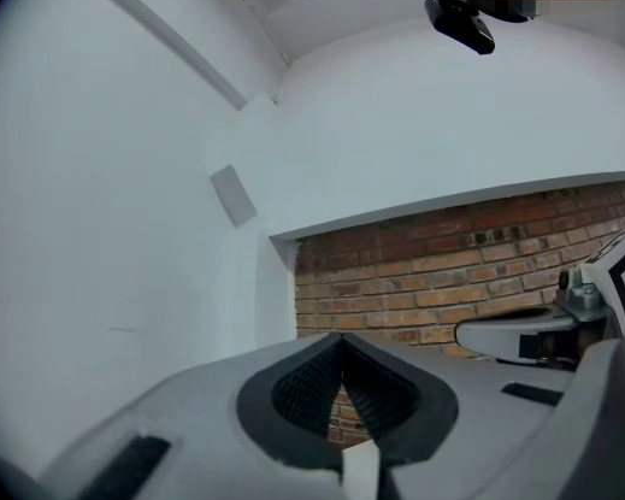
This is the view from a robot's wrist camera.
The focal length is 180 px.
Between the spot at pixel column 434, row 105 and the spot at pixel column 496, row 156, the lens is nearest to the spot at pixel column 496, row 156.
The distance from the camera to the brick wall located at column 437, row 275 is 50 cm.
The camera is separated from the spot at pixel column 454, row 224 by 50 cm.
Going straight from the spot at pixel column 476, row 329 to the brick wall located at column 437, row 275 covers 48 cm.
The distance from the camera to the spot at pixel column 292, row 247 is 82 cm.
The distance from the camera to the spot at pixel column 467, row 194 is 39 cm.
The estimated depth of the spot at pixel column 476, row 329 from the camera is 10 cm.
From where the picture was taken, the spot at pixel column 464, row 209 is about 49 cm away.
